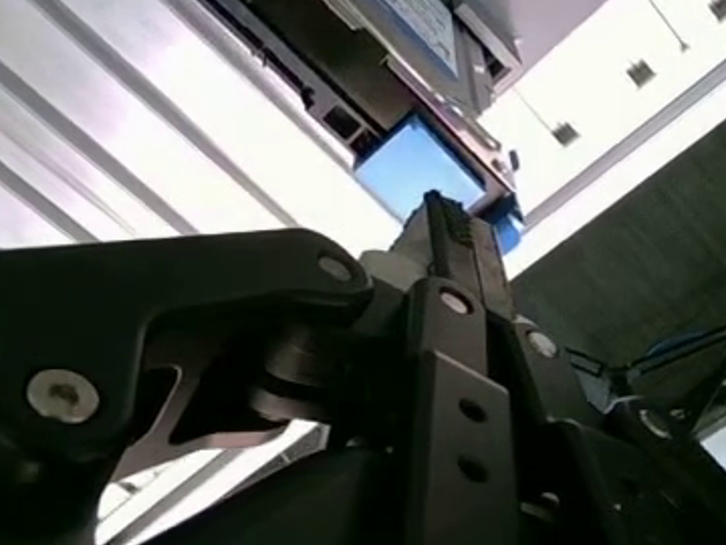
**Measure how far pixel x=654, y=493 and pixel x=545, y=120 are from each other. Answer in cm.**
27 cm

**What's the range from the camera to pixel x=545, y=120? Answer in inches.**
14 in

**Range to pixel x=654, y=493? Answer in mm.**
90 mm

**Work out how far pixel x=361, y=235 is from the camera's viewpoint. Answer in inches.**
15 in

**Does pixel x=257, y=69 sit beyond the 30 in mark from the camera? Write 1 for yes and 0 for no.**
0

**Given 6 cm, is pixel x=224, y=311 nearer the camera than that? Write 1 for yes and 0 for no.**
0

